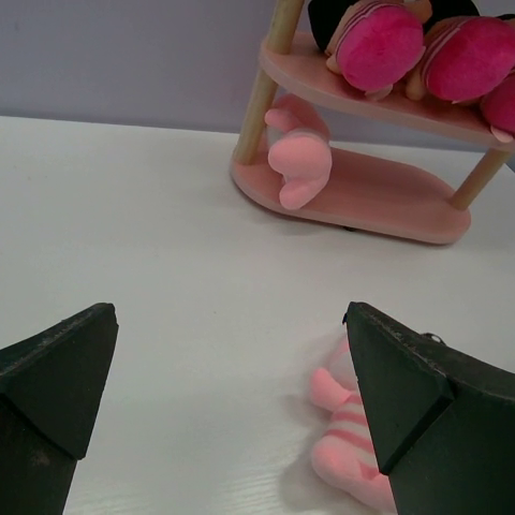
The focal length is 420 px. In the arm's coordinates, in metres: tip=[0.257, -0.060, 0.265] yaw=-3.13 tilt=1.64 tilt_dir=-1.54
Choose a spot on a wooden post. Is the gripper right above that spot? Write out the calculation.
Wooden post: pixel (289, 27)
Where the gripper would land: (167, 501)
Gap right in the picture ≈ 0.060 m
Gap up in the picture ≈ 0.427 m
Picture right, in the arm's axes = (cos(yaw), sin(yaw)) = (cos(-3.13), sin(-3.13)) = (-1.000, -0.012)
Picture up, in the arm's axes = (-sin(yaw), cos(yaw)) = (0.012, -1.000)
Move = gap right * picture right + gap up * picture up = 0.060 * (-1.000, -0.012) + 0.427 * (0.012, -1.000) = (-0.055, -0.428) m
Target = tip + move = (0.257, -0.060) + (-0.055, -0.428) = (0.202, -0.488) m
Distance to move = sqrt((-0.055)^2 + (-0.428)^2) = 0.432 m
Lined up (within 0.02 m)? 0.432 >= 0.02, so no
